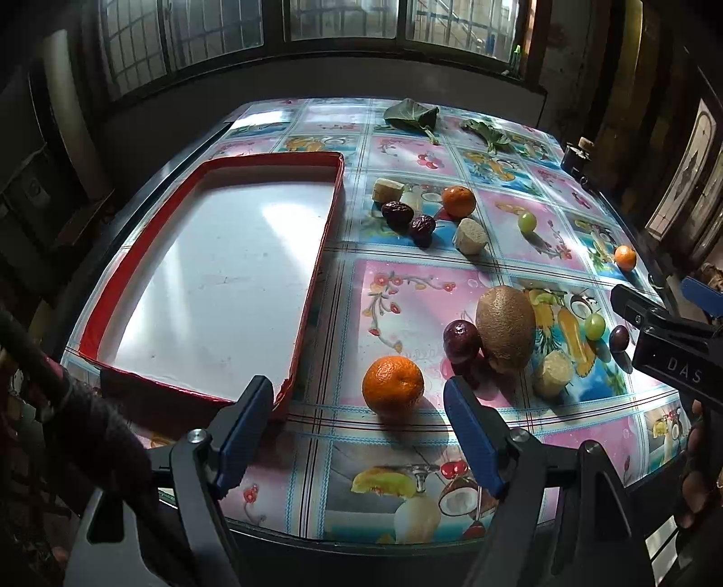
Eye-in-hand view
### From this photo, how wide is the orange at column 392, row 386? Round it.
3 cm

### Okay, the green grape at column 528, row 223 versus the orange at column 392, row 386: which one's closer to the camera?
The orange

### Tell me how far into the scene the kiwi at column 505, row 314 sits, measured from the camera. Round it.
16 cm

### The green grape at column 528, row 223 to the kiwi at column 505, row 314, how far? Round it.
17 cm

